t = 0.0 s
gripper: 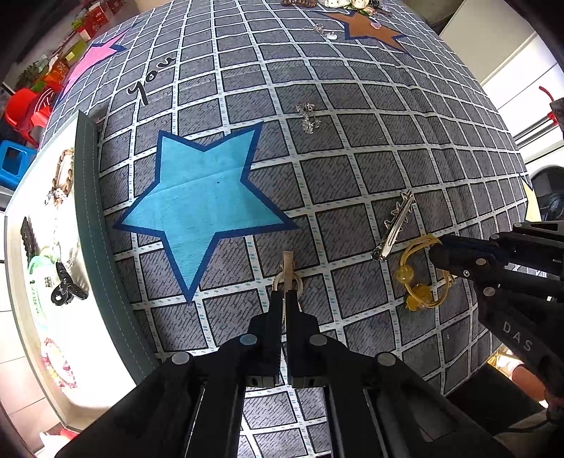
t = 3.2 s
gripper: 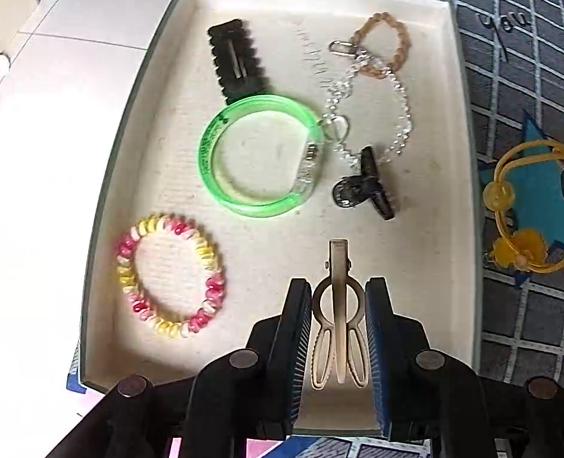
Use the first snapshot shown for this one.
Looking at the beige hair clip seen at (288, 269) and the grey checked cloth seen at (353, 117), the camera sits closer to the beige hair clip.
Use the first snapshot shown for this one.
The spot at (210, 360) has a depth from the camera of 7 cm.
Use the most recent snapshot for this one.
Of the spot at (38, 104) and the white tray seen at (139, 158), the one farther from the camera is the spot at (38, 104).
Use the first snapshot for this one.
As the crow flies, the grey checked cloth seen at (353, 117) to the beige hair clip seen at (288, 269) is 14 cm.
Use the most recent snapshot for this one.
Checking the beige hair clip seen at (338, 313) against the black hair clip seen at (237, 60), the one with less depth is the beige hair clip.
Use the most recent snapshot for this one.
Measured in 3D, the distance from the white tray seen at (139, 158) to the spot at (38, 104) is 101 cm.
